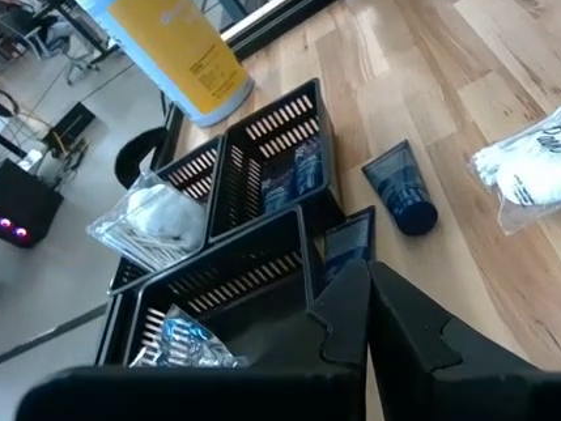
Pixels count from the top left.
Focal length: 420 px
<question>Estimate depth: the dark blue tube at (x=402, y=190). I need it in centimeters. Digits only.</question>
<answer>29.0</answer>
